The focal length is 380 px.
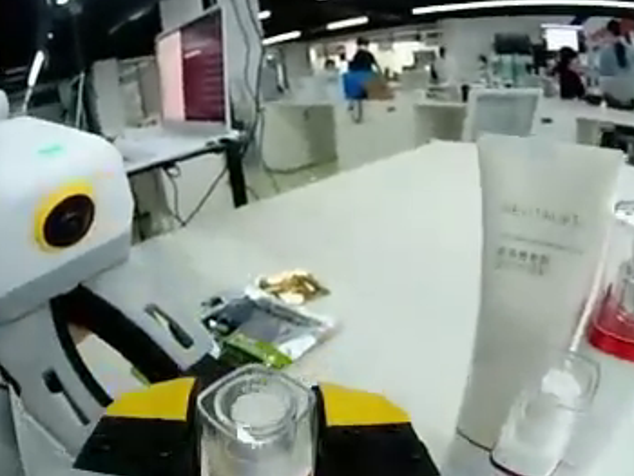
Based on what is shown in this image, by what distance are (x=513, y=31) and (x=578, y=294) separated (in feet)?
17.926

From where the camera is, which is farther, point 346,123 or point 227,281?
point 346,123

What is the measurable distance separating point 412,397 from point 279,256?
0.934 ft

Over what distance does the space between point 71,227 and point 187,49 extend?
729 mm

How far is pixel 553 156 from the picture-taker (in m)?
0.121

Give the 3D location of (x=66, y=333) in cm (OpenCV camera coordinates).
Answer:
(-10.0, 4.2, 12.9)

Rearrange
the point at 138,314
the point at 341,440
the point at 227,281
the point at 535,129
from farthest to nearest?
1. the point at 535,129
2. the point at 227,281
3. the point at 138,314
4. the point at 341,440

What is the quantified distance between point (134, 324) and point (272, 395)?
0.261 feet

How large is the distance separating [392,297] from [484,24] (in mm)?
5417

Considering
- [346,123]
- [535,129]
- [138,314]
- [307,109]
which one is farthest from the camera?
[307,109]

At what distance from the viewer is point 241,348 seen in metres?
0.322

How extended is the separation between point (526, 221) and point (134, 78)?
18.238 ft

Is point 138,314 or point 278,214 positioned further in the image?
point 278,214

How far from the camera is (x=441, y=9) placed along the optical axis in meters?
4.533

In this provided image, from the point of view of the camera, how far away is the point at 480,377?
166 millimetres

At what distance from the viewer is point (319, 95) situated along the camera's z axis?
3.422 meters

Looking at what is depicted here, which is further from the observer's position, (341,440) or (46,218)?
(46,218)

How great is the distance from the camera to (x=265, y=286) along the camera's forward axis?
1.404ft

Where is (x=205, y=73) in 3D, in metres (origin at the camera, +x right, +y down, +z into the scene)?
(-0.210, -0.319, 0.669)

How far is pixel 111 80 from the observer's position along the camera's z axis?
4.419 m

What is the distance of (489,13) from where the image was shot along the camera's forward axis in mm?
4342

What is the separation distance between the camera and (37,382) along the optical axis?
10.6cm

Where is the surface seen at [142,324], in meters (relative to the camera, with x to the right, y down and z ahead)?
(-0.074, 0.039, 0.150)
